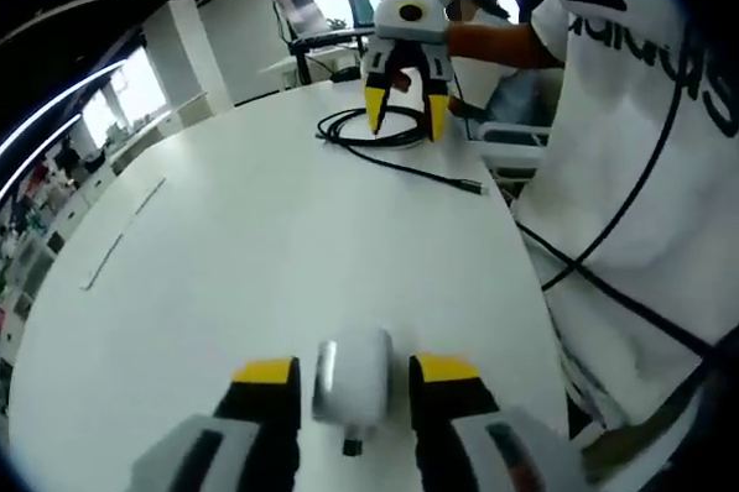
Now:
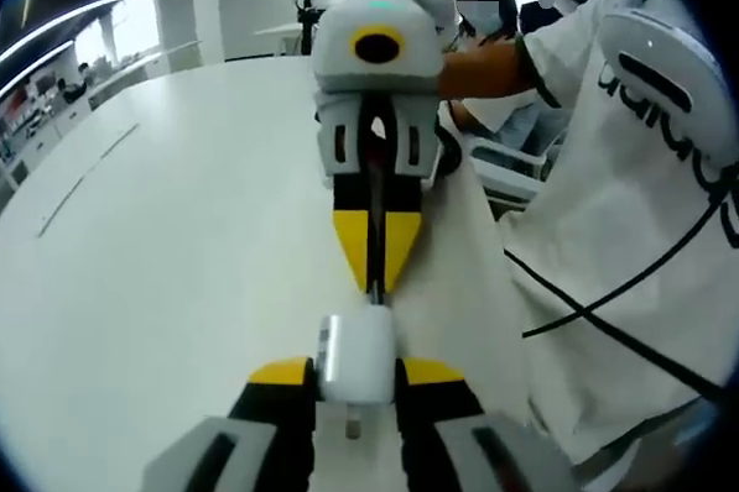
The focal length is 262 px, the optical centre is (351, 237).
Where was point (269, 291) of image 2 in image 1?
[299, 292]
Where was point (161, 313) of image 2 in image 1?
[208, 327]
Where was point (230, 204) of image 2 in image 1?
[259, 229]
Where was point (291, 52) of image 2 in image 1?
[293, 85]
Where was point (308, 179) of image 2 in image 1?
[324, 195]
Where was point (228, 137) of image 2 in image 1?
[249, 174]
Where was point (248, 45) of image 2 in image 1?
[253, 86]
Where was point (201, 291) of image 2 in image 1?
[241, 303]
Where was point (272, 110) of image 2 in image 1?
[285, 142]
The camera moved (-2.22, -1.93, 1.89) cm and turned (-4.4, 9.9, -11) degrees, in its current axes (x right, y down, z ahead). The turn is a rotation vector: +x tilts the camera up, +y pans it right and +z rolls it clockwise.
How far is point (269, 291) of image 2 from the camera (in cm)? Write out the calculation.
Same point in image 1: (299, 292)
Lens distortion: small
Corrected for the turn = (299, 292) rotated by (4.4, -9.9, 11) degrees = (243, 258)
Shift in y = 258 - 291 = -33 px
Pixels from centre = 258 - 237 = 21 px
Depth = (focal length * move down - pixels from centre * move ahead) / shift = (262 * (-1.93) - 21 * 1.89) / (-33) = (-505.66 - 39.69) / (-33) = -545.35 / (-33) = 16.5 cm
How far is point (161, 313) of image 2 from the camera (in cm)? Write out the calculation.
Same point in image 1: (208, 327)
Lens distortion: too large to triangulate
Depth by eye ~ 14.0 cm
